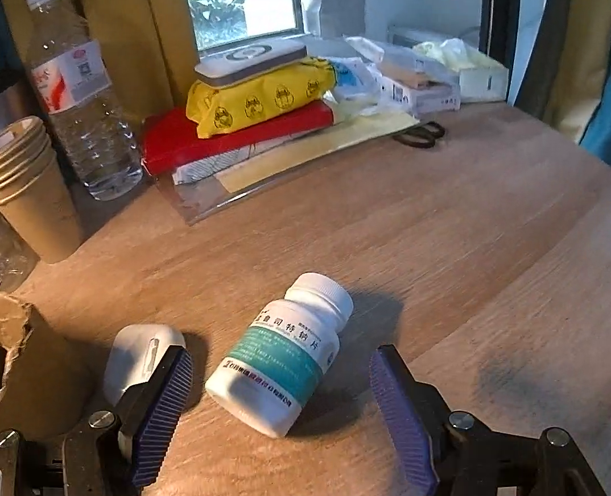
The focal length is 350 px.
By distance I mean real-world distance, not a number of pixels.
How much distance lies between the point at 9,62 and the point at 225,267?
300 millimetres

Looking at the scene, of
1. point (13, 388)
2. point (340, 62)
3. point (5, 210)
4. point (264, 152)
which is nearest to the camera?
point (13, 388)

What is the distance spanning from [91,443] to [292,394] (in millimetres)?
90

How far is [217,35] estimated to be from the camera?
202.3 centimetres

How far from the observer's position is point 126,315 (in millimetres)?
211

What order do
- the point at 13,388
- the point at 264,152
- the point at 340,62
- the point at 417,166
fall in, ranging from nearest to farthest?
the point at 13,388 < the point at 417,166 < the point at 264,152 < the point at 340,62

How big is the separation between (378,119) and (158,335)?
0.293 meters

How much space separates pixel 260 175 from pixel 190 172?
0.064 meters

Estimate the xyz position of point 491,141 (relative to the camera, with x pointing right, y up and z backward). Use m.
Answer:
(0.198, 0.113, -0.324)

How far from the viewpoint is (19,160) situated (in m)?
0.185

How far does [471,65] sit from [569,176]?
184 millimetres

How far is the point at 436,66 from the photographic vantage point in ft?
1.111

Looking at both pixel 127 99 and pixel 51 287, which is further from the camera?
pixel 127 99

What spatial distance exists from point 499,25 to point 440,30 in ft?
4.857

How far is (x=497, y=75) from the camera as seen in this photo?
1.208ft

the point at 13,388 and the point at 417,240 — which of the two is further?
the point at 417,240

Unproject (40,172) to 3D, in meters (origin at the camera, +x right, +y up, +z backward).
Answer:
(-0.199, 0.060, -0.206)

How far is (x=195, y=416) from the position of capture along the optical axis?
0.162 metres

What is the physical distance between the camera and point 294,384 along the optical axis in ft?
0.453

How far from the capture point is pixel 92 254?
257 mm

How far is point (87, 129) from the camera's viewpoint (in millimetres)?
259

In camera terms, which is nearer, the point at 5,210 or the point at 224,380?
the point at 224,380

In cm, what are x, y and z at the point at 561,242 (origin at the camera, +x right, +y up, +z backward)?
(20.0, 0.6, -22.1)
